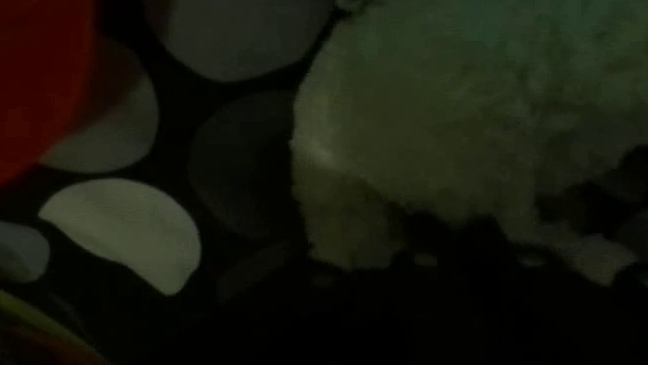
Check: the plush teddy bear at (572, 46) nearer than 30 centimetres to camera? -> Yes.
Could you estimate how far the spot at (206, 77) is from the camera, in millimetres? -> Looks like 184 millimetres.
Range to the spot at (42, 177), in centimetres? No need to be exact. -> The camera is 20 centimetres from the spot at (42, 177).
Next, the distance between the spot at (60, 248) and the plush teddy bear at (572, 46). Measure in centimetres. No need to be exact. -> About 15 centimetres.
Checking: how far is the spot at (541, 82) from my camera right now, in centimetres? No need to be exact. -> It's roughly 14 centimetres from the lens.
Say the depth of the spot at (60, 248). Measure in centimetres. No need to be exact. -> I'd say 21 centimetres.
